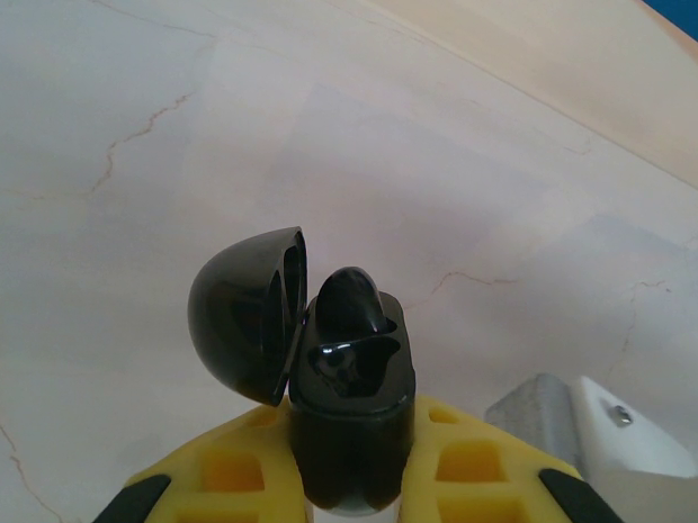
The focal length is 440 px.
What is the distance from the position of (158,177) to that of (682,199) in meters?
0.671

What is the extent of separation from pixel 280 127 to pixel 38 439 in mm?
222

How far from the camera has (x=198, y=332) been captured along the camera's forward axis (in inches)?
2.65

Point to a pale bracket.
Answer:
(572, 424)

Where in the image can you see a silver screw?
(624, 415)

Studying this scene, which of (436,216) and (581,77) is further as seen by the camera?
(581,77)

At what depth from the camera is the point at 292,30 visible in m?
0.365

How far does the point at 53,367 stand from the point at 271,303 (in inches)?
6.22

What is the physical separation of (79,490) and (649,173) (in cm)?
69.1

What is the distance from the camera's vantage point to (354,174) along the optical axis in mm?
316

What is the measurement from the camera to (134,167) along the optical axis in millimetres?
237

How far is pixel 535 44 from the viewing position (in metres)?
0.504

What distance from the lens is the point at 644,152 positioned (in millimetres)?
637

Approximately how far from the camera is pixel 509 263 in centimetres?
35.1

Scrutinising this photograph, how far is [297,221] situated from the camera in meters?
0.272

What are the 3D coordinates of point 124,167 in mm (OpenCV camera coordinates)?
(-120, -50, 234)

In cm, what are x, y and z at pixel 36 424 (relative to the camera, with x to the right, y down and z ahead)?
(-11.9, 6.2, 16.7)

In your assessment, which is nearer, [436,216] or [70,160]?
[70,160]
